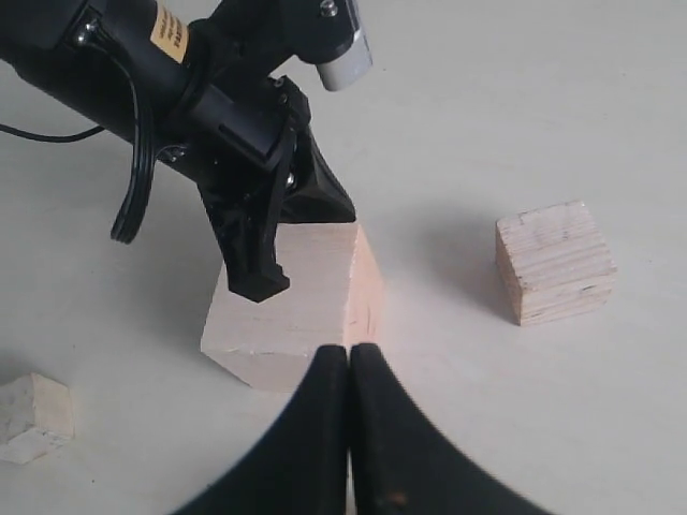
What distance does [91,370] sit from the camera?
38.9 cm

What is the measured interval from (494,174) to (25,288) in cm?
39.1

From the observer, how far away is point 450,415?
1.024 ft

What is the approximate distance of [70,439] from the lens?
363 mm

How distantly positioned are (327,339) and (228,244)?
2.77 inches

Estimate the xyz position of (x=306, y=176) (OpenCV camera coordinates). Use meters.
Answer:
(-0.018, -0.031, 0.272)

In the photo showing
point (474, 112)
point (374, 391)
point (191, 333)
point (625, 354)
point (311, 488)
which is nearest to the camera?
point (311, 488)

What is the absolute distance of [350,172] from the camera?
16.74 inches

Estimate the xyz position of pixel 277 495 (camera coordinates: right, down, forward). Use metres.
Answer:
(-0.008, 0.030, 0.063)

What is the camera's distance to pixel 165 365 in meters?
0.376

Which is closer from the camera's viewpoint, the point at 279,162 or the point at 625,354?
the point at 279,162

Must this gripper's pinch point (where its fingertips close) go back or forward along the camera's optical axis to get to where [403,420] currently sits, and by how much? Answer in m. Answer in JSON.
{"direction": "back", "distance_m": 0.036}

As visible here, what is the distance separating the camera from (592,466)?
0.927 ft

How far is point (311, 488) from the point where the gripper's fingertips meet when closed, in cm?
5.6

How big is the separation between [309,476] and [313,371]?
33mm

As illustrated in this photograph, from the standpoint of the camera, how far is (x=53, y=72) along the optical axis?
202mm

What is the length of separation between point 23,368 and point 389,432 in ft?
1.357

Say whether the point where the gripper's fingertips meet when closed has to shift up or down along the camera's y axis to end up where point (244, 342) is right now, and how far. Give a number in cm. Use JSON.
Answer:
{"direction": "down", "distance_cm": 2.2}

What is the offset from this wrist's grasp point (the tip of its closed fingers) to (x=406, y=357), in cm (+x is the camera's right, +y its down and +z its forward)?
(4.0, 4.3, 21.6)

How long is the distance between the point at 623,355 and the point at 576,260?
0.067 meters

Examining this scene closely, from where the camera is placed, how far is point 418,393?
32.3 cm

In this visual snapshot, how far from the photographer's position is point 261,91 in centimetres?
24.1

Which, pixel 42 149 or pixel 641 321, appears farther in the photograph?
pixel 42 149

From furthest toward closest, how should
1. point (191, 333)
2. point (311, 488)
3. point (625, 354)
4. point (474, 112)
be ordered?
point (474, 112), point (191, 333), point (625, 354), point (311, 488)

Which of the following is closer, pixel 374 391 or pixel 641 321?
pixel 374 391

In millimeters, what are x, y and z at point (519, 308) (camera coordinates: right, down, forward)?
(104, 42, 311)
